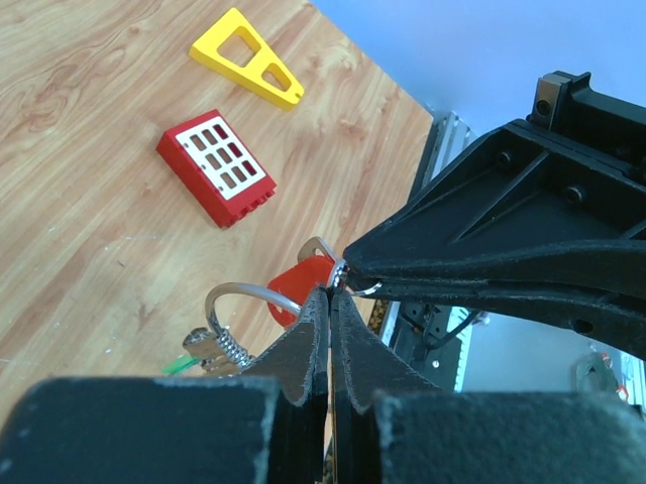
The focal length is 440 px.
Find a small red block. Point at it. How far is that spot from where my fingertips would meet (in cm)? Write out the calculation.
Where the fingertips would meet: at (330, 297), depth ~ 14.9 cm
Small red block: at (215, 165), depth ~ 40.2 cm
Forward = object depth - fingertip depth = 40.2 - 14.9 = 25.3 cm
Right of the fingertips ~ -10.9 cm
Down from the fingertips ~ -9.1 cm
Straight-line distance = sqrt(forward**2 + right**2 + down**2) = sqrt(25.3**2 + (-10.9)**2 + (-9.1)**2) = 29.0 cm
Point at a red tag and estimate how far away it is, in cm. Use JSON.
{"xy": [296, 282], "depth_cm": 17.0}
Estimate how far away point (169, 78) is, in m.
0.444
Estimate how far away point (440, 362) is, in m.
0.519
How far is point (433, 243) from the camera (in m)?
0.149
